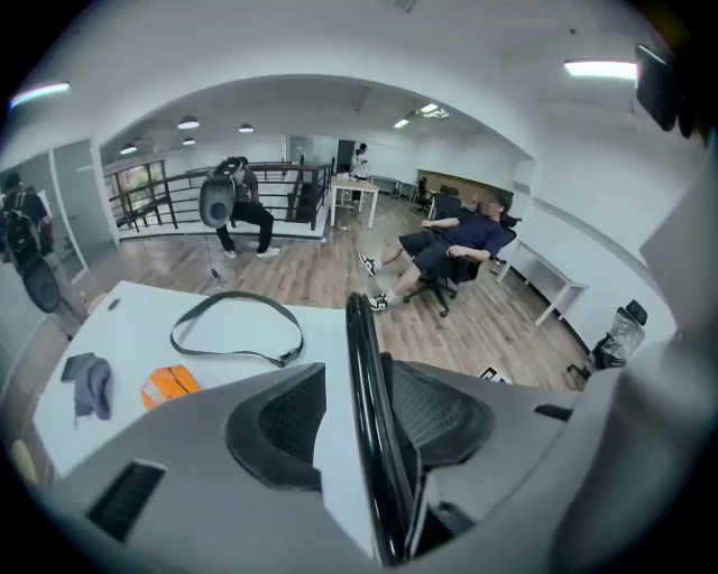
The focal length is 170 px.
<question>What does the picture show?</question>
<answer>A fisheye view of a bright office-like room with a white table in front, a person reclining in an office chair and other people further back.</answer>
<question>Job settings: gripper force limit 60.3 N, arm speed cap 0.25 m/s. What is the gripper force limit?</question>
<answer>The gripper force limit is 60.3 N.</answer>
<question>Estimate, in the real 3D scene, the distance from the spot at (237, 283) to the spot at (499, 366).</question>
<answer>2.57 m</answer>
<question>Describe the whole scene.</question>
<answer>A wide fisheye view looks over a white table with a dark strap loop, an orange item and a grey cloth-like item on it. Beyond it, on a wood-look floor, one person leans back in an office chair while others sit or stand near a dark railing and at the left edge. The room has white walls, ceiling lights, and more tables and chairs toward the back.</answer>
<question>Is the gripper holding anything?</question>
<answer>I can't tell for sure, but a glossy black curved piece stands upright between the two grey jaw-like parts.</answer>
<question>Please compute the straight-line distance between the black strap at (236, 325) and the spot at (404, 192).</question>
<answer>6.87 m</answer>
